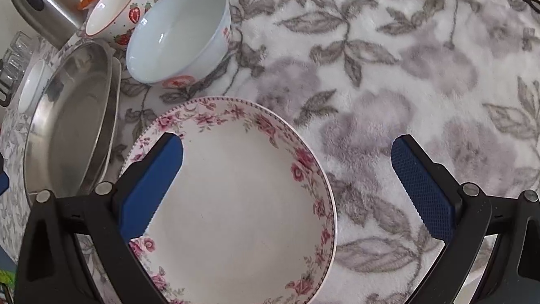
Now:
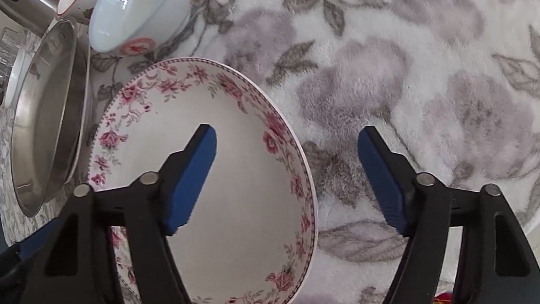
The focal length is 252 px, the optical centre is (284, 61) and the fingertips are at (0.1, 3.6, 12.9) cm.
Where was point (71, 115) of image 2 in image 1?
[103, 135]
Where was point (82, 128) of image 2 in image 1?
[110, 147]
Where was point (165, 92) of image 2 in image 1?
[200, 124]
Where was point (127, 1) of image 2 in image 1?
[163, 35]
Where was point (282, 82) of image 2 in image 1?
[307, 123]
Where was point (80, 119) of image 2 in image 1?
[110, 139]
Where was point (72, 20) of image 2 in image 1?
[103, 43]
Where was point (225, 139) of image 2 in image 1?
[255, 168]
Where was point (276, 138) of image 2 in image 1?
[303, 168]
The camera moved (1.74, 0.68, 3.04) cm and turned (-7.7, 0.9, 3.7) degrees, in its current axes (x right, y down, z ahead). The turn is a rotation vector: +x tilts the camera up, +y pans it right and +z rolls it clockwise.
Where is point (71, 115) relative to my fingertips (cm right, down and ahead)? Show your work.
In image 1: (103, 135)
Lens distortion: too large to triangulate
Depth ≈ 14.6 cm
Right of the camera ≈ -17.4 cm
Down from the camera ≈ 4.4 cm
From the fingertips = (right, down, depth) - fingertips = (-17.4, 4.4, 14.6) - (0.1, 3.6, 12.9) = (-17.5, 0.8, 1.7) cm
Between the fingers? no
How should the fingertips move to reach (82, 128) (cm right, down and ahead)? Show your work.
In image 1: (110, 147)
Lens distortion: too large to triangulate
Depth ≈ 16.4 cm
Right of the camera ≈ -18.1 cm
Down from the camera ≈ 6.0 cm
From the fingertips = (right, down, depth) - fingertips = (-18.1, 6.0, 16.4) - (0.1, 3.6, 12.9) = (-18.2, 2.4, 3.5) cm
Between the fingers? no
